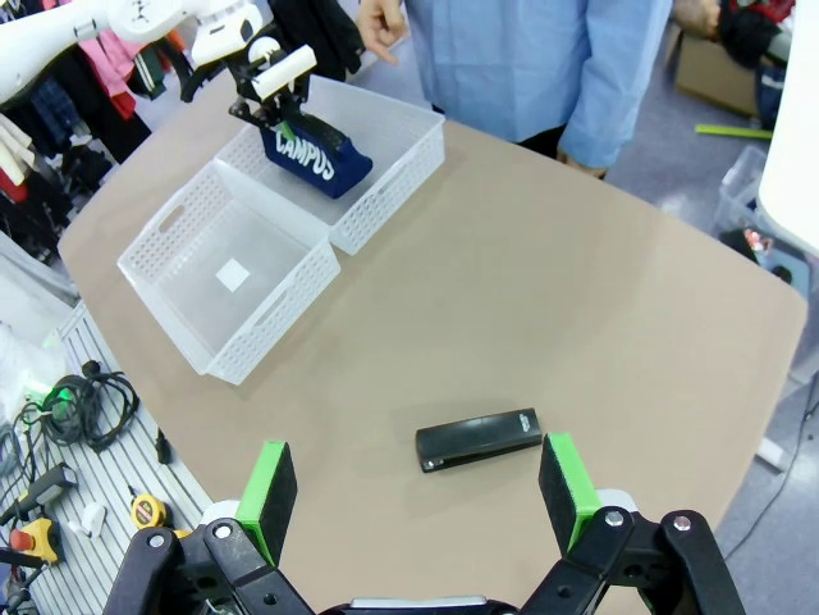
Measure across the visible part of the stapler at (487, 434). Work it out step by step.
Real size ≈ 11.4 cm
Edge pixels: (416, 453), (537, 422)
Size in pixels = √((537 - 416)² + (453 - 422)²) = 125 px
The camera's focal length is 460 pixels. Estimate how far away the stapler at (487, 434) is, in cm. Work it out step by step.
Depth = focal length × real size / size in pixels = 460 × 11.4 / 125 = 42.0 cm
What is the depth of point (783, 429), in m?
1.076
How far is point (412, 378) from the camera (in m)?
0.487
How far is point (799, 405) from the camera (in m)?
1.088
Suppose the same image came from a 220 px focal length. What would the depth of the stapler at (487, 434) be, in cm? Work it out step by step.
Depth = focal length × real size / size in pixels = 220 × 11.4 / 125 = 20.1 cm
